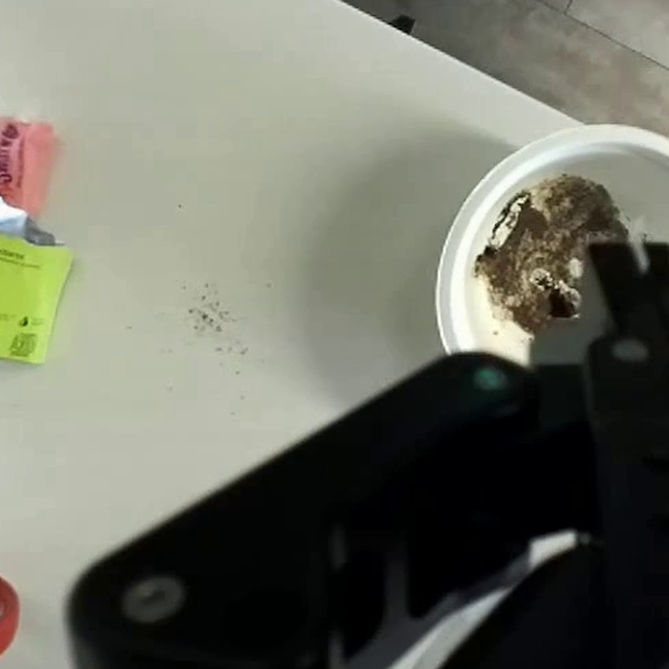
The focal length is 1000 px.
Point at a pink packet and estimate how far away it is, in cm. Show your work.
Location: (16, 148)
Endpoints: (4, 199), (23, 121)
Span in the image = sqrt((23 - 4)^2 + (199 - 121)^2) = 80 px
True span ≈ 3.6 cm
Depth = focal length * true span / span in the image = 1000 * 3.6 / 80 = 45.0 cm
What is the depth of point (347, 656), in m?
0.093
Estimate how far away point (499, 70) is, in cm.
137.9
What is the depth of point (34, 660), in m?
0.079
